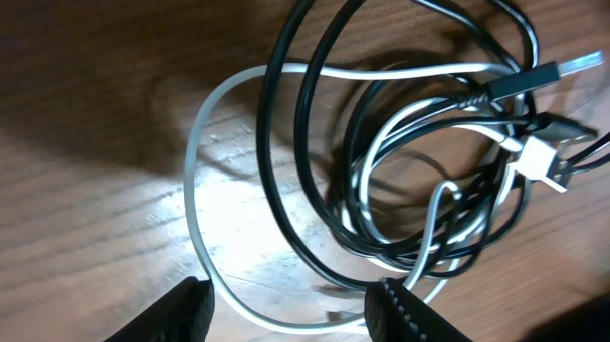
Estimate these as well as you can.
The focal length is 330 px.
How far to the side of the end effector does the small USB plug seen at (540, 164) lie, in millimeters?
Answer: The left-right offset of the small USB plug seen at (540, 164) with respect to the end effector is 101 millimeters to the right.
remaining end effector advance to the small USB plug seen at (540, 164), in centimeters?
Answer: Counting only the direction the gripper points, the small USB plug seen at (540, 164) is ahead of the jaw tips by 4.9 centimeters.
